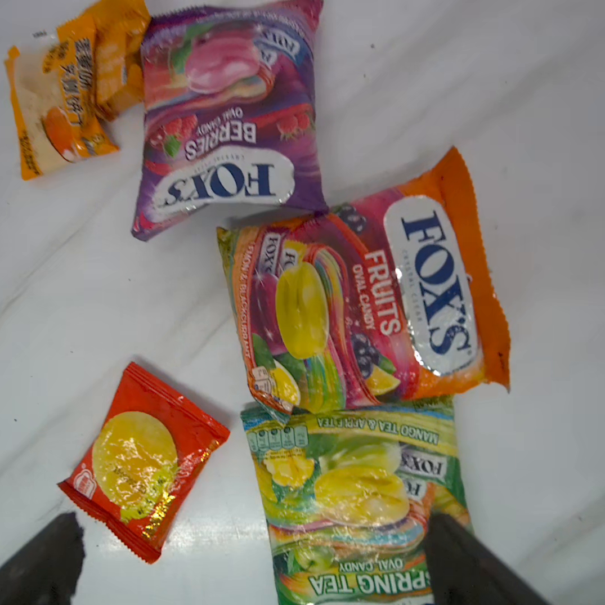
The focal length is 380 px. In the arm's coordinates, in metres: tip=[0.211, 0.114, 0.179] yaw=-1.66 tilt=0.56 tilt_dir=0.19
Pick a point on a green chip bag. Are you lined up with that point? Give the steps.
Green chip bag: at (355, 472)
Spot straight below the gripper: (286, 422)
Error right in the image ≈ 0.041 m
Error up in the image ≈ -0.024 m
Image right, in the arm's axes = (cos(yaw), sin(yaw)) = (cos(-1.66), sin(-1.66)) = (-0.089, -0.996)
Image up, in the arm's axes = (-sin(yaw), cos(yaw)) = (0.996, -0.089)
Move = error right × image right + error up × image up = 0.041 × (-0.089, -0.996) + (-0.024) × (0.996, -0.089) = (-0.028, -0.039) m
Target = tip + move = (0.211, 0.114) + (-0.028, -0.039) = (0.183, 0.075) m
Distance to move = √((-0.028)² + (-0.039)²) = 0.048 m
Lined up (within 0.02 m)? 0.048 ≥ 0.02, so no
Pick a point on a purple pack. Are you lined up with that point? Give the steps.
Purple pack: at (228, 62)
Spot straight below the gripper: (286, 422)
Error right in the image ≈ -0.032 m
Error up in the image ≈ 0.213 m
Image right, in the arm's axes = (cos(yaw), sin(yaw)) = (cos(-1.66), sin(-1.66)) = (-0.089, -0.996)
Image up, in the arm's axes = (-sin(yaw), cos(yaw)) = (0.996, -0.089)
Move = error right × image right + error up × image up = -0.032 × (-0.089, -0.996) + 0.213 × (0.996, -0.089) = (0.215, 0.013) m
Target = tip + move = (0.211, 0.114) + (0.215, 0.013) = (0.426, 0.127) m
Distance to move = √(0.215² + 0.013²) = 0.215 m
Lined up (within 0.02 m)? 0.215 ≥ 0.02, so no
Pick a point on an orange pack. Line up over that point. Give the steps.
Orange pack: at (130, 482)
Spot straight below the gripper: (286, 422)
Error right in the image ≈ -0.106 m
Error up in the image ≈ -0.040 m
Image right, in the arm's axes = (cos(yaw), sin(yaw)) = (cos(-1.66), sin(-1.66)) = (-0.089, -0.996)
Image up, in the arm's axes = (-sin(yaw), cos(yaw)) = (0.996, -0.089)
Move = error right × image right + error up × image up = -0.106 × (-0.089, -0.996) + (-0.040) × (0.996, -0.089) = (-0.030, 0.109) m
Target = tip + move = (0.211, 0.114) + (-0.030, 0.109) = (0.181, 0.223) m
Distance to move = √((-0.030)² + 0.109²) = 0.113 m
Already lined up (within 0.02 m)? 0.113 ≥ 0.02, so no
